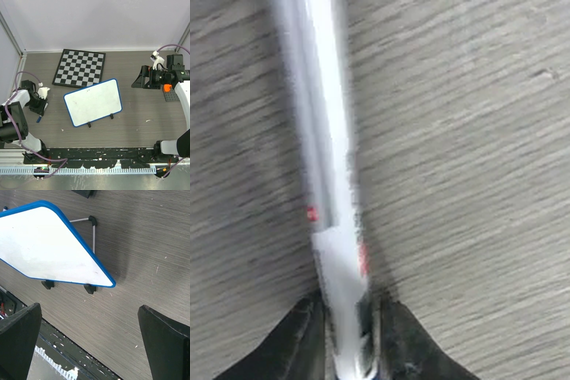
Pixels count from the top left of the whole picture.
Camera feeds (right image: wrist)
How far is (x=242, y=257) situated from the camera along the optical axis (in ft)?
0.454

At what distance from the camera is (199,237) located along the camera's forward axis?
0.440ft

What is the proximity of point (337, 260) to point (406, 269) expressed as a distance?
2.0 cm

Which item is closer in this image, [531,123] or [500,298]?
[531,123]

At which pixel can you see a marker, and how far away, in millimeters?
(324, 142), 119 millimeters

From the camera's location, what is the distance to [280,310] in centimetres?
14.8

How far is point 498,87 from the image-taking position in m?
0.124

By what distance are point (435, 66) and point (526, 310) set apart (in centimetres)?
6.9

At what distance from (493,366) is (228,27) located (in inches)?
4.26

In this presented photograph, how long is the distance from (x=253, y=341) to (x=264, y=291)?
1.6cm

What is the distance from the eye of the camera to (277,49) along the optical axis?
0.115 meters

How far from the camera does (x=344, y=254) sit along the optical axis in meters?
0.133

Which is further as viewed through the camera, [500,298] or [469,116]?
[500,298]

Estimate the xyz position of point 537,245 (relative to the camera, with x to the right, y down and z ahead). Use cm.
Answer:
(3.6, 1.3, 14.6)

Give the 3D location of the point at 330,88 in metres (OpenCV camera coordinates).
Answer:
(-0.009, -0.018, 0.114)

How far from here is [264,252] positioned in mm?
138

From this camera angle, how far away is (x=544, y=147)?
13.2 centimetres

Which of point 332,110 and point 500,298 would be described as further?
point 500,298
